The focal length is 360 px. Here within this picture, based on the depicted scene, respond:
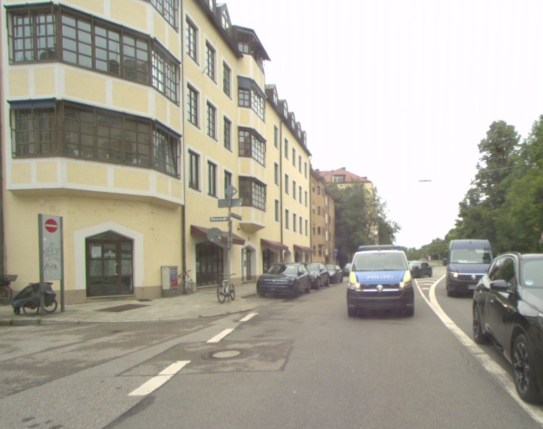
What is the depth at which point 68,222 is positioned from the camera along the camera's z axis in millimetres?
14537

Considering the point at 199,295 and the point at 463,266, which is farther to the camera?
the point at 199,295

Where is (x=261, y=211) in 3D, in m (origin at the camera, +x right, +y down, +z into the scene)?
(-0.37, -0.13, 25.75)

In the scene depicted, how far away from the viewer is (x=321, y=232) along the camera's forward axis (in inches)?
2110

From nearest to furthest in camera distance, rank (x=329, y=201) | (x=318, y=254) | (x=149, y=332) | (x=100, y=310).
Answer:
1. (x=149, y=332)
2. (x=100, y=310)
3. (x=318, y=254)
4. (x=329, y=201)

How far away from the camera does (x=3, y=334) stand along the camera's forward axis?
410 inches

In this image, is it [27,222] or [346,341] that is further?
[27,222]

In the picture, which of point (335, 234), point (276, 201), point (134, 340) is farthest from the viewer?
point (335, 234)

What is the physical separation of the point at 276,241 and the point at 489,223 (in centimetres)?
3526

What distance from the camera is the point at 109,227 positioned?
49.3 feet

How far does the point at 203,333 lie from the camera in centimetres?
922

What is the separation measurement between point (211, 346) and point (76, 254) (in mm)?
8803

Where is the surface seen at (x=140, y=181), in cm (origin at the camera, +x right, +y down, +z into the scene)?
(-464, -111, 1530)

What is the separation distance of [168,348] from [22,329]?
18.4 feet

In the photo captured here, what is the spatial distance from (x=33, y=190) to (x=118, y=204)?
2.45 meters

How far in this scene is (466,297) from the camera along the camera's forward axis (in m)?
14.7

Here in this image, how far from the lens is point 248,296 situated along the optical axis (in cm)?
1759

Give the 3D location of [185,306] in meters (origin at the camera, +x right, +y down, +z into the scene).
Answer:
(-3.05, 3.52, 14.22)

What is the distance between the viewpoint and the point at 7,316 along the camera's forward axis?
42.1 feet

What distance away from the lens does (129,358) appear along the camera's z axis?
275 inches

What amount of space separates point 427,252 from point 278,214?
5143 cm

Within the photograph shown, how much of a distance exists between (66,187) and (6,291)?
4243mm

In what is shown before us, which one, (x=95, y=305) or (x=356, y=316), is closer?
(x=356, y=316)
